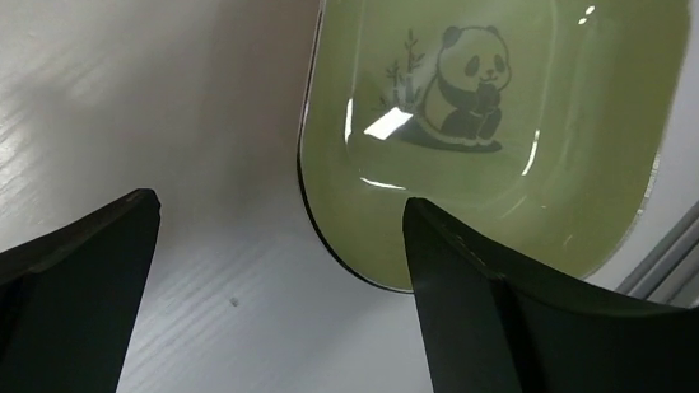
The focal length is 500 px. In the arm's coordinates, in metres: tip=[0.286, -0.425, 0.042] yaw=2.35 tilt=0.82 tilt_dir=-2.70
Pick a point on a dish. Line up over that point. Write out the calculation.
Dish: pixel (502, 55)
Where the gripper would land: (258, 191)
Error right in the image ≈ 0.095 m
Error up in the image ≈ 0.048 m
Image right, in the arm's axes = (cos(yaw), sin(yaw)) = (cos(2.35), sin(2.35)) = (-0.703, 0.711)
Image up, in the arm's axes = (-sin(yaw), cos(yaw)) = (-0.711, -0.703)
Move = error right · image right + error up · image up = 0.095 · (-0.703, 0.711) + 0.048 · (-0.711, -0.703) = (-0.101, 0.034) m
Target = tip + move = (0.286, -0.425) + (-0.101, 0.034) = (0.185, -0.391) m
Distance to move = √((-0.101)² + 0.034²) = 0.107 m
Lined up before moving (within 0.02 m)? 0.107 ≥ 0.02, so no
